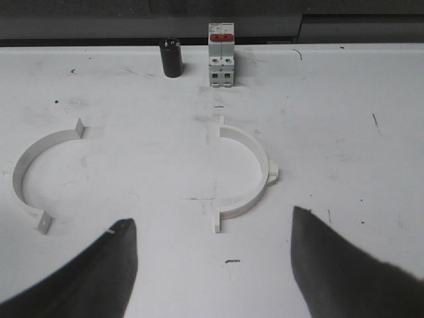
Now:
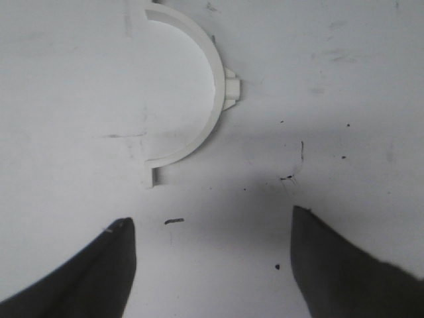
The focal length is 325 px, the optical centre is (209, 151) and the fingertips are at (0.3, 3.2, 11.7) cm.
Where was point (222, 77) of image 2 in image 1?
[267, 163]
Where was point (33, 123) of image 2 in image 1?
[143, 189]
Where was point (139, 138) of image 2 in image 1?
[210, 200]
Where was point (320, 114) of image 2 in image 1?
[338, 192]
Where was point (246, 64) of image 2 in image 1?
[283, 160]
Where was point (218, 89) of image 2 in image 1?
[264, 173]
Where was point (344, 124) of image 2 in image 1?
[358, 199]
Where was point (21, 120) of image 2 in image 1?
[136, 187]
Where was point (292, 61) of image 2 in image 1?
[313, 159]
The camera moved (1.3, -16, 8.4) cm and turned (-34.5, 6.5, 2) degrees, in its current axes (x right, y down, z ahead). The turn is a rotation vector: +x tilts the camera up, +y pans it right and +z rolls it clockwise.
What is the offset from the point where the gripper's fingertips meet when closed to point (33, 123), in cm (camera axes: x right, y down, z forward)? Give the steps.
In image 1: (143, 189)
Lens distortion: small
With the camera's turn undone = (143, 189) rotated by (34.5, -6.5, -2) degrees = (89, -19)
Parallax in y = -19 - 123 = -142 px
Pixels from centre = -19 - 151 = -170 px
Depth = (focal length * move down - pixels from centre * move ahead) / parallax = (325 * (-16) - (-170) * 8.4) / (-142) = (-5200 - (-1428)) / (-142) = -3772 / (-142) = 26.6 cm
Right of the camera ≈ -14.3 cm
Down from the camera ≈ -2.2 cm
Offset = (right, down, depth) - fingertips = (-14.3, -2.2, 26.6) - (0.3, 3.2, 11.7) = (-14.6, -5.4, 14.9) cm
Is that point where the fingertips would close? no
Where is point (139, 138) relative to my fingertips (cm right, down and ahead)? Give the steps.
In image 1: (210, 200)
Lens distortion: small
With the camera's turn undone = (210, 200) rotated by (34.5, -6.5, -2) degrees = (168, -7)
Parallax in y = -7 - 138 = -145 px
Pixels from centre = -7 - 151 = -158 px
Depth = (focal length * move down - pixels from centre * move ahead) / parallax = (325 * (-16) - (-158) * 8.4) / (-145) = (-5200 - (-1327.2)) / (-145) = -3872.8 / (-145) = 26.7 cm
Right of the camera = (x - centre x) * depth / focal length = (139 - 209) * 26.7 / 325 = -5.8 cm
Down from the camera = (y - centre y) * depth / focal length = (138 - 151) * 26.7 / 325 = -1.1 cm
Offset = (right, down, depth) - fingertips = (-5.8, -1.1, 26.7) - (0.3, 3.2, 11.7) = (-6.1, -4.3, 15.0) cm
Is that point where the fingertips would close? no
